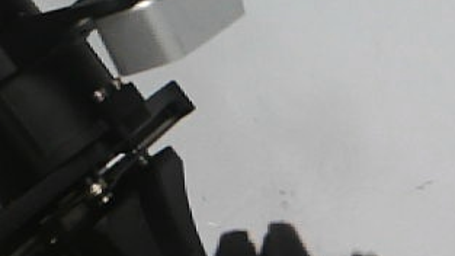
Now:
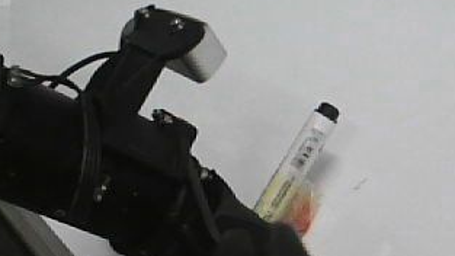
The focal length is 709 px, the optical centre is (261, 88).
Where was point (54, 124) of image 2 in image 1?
moved
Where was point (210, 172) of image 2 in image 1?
moved
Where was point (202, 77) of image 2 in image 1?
moved
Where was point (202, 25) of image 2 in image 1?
moved
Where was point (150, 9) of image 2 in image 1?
moved
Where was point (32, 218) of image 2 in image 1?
hidden
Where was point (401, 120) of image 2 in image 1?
out of view
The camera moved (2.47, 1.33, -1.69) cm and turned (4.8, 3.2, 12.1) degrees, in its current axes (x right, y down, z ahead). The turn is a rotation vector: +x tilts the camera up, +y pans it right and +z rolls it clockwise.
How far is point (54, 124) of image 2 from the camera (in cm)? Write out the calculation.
Same point in image 1: it moved, so can't triangulate
Depth by eye: about 30.5 cm
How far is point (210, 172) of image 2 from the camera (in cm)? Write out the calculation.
Same point in image 1: it moved, so can't triangulate
Depth by eye: about 36.7 cm
